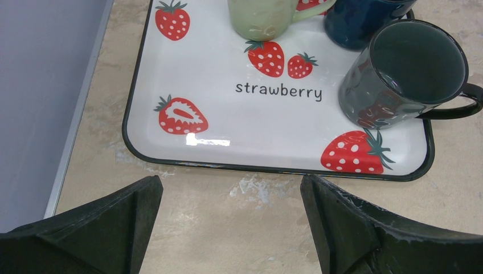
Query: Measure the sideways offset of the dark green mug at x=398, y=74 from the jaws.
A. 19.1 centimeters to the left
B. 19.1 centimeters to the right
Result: B. 19.1 centimeters to the right
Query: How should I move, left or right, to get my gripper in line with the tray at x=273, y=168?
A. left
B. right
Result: B. right
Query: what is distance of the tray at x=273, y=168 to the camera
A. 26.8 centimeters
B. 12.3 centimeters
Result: A. 26.8 centimeters
